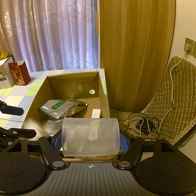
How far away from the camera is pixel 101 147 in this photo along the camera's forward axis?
0.116 m

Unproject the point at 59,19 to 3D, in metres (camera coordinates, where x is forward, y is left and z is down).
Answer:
(1.159, 0.480, -1.054)

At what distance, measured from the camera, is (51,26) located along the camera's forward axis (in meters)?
1.199

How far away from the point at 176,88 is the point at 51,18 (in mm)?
1569

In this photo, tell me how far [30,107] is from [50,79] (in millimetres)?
178

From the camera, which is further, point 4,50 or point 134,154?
point 4,50

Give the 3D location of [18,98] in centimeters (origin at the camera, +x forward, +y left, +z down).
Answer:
(51.1, 43.8, -0.5)

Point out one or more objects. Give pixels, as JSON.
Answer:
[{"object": "clear measuring cup", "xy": [90, 137]}]

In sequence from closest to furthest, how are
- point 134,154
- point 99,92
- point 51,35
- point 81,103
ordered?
point 134,154
point 81,103
point 99,92
point 51,35

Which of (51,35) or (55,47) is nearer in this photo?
(51,35)

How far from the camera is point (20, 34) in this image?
116.4 centimetres

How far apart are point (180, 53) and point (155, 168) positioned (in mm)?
766

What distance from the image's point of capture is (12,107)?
18.6 cm

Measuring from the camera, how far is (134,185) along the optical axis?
39 mm

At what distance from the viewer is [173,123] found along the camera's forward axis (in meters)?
0.512

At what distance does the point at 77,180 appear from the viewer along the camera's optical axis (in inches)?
1.68

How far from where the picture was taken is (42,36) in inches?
49.92

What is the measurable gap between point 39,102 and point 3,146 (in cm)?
26.4
